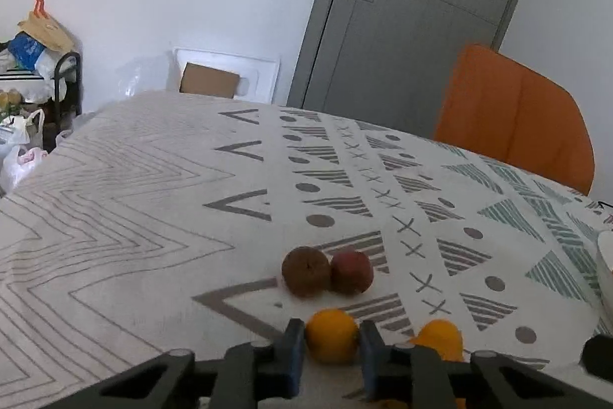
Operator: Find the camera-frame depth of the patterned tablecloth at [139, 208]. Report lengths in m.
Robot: 0.208 m
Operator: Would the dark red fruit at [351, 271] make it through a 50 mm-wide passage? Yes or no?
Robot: yes
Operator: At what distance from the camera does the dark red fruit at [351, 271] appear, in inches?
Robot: 7.7 in
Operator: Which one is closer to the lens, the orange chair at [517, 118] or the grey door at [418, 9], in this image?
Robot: the orange chair
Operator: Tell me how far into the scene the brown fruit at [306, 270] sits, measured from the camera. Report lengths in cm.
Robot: 18.7 cm
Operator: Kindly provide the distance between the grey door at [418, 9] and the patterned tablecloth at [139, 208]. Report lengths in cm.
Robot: 159.0 cm
